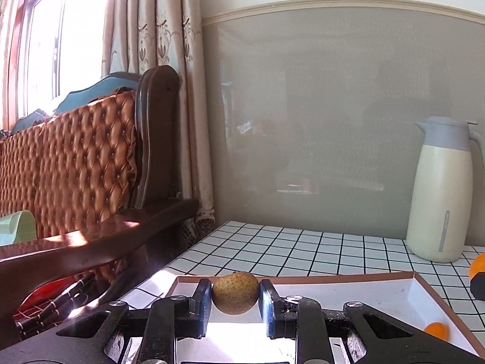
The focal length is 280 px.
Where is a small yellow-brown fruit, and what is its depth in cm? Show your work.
Location: (234, 293)
Edges: (229, 274), (242, 313)
Size in the image = sqrt((242 - 229)^2 + (313 - 274)^2) = 41 px
Real size ≈ 2.2 cm
Distance from the camera = focal length * real size / size in the image = 280 * 2.2 / 41 = 15.0 cm
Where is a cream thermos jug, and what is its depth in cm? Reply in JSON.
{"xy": [443, 186], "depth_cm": 39.1}
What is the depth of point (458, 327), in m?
0.21
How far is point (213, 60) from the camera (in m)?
0.64
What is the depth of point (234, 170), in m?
0.70
